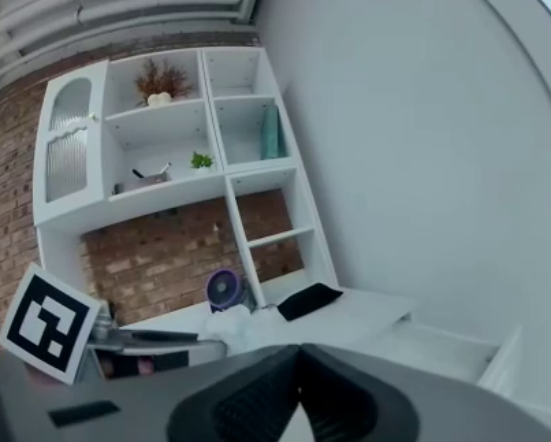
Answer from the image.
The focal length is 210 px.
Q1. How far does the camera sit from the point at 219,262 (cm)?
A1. About 93.7 centimetres

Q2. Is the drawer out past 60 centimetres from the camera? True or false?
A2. False

